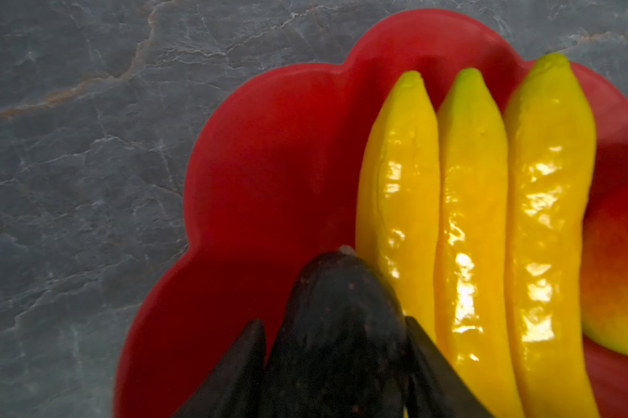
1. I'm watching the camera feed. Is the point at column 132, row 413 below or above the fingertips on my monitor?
Below.
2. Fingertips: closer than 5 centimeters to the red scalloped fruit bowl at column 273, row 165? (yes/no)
No.
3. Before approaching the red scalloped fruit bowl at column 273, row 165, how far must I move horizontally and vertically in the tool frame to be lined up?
Left: 2.0 centimeters; up: 4.9 centimeters.
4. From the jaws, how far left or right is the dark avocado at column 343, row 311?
Right: 0.6 centimeters.
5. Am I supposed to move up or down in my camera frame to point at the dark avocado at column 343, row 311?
Up.
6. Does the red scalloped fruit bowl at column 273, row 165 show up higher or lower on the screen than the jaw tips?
Higher.
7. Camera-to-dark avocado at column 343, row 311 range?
7.3 centimeters.
